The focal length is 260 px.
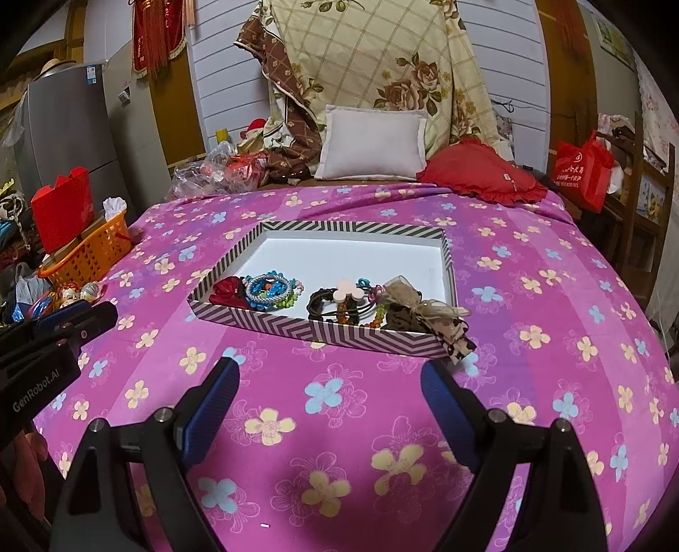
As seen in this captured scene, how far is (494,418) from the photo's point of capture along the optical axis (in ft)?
0.21

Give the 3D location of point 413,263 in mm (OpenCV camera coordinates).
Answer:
(128, -40, 370)

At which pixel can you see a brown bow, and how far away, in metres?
[420,312], 0.234 metres

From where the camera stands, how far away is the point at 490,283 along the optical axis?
12.55 inches

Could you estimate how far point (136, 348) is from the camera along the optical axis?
29.5 cm

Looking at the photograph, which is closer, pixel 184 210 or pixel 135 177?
pixel 184 210

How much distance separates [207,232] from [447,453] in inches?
24.79

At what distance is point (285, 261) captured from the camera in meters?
0.41

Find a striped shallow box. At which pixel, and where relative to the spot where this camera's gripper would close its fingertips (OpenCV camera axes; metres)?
[323,329], offset (-0.006, 0.003, 0.128)

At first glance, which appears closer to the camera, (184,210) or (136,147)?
(184,210)

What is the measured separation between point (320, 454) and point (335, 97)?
116.6 cm

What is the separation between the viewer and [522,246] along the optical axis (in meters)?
0.38

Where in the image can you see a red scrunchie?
[227,290]

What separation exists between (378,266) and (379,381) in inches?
7.39

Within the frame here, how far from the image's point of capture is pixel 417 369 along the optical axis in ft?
0.78

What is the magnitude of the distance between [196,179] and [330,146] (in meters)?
0.55

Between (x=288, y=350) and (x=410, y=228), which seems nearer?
(x=288, y=350)

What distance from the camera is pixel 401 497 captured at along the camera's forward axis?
0.476ft

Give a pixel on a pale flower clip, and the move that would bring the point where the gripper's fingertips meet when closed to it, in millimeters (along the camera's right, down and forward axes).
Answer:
[344,297], offset (18, -28, 171)

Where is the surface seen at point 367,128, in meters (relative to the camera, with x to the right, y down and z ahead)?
(0.151, -0.619, 0.850)

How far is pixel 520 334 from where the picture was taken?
0.795 feet
